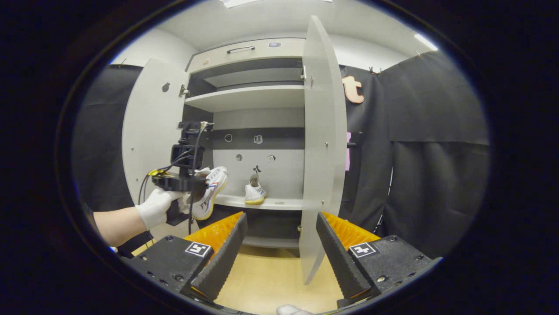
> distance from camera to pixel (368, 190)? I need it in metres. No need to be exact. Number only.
0.90
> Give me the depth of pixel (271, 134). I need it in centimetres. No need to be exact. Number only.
74
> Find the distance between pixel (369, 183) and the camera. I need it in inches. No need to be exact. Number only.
35
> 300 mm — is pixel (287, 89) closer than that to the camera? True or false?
False.
